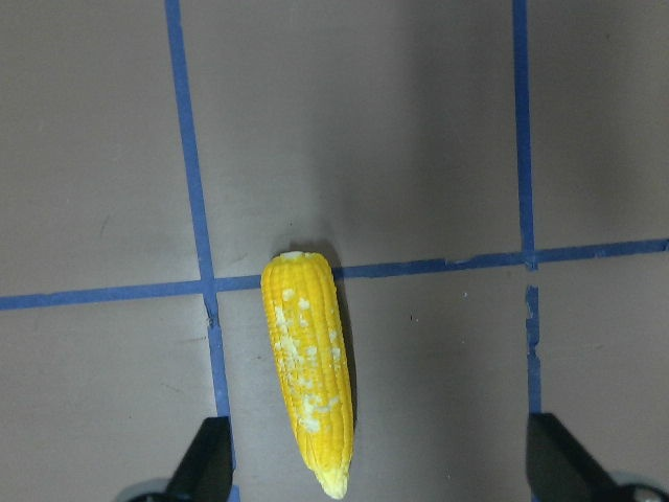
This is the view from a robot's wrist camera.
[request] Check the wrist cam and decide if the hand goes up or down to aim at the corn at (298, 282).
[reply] Up.
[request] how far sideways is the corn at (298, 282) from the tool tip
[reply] Left by 3.9cm.
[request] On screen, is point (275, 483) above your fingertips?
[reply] No.
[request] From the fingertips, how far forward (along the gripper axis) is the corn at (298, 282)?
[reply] 15.8cm.
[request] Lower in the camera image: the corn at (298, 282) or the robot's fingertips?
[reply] The robot's fingertips.
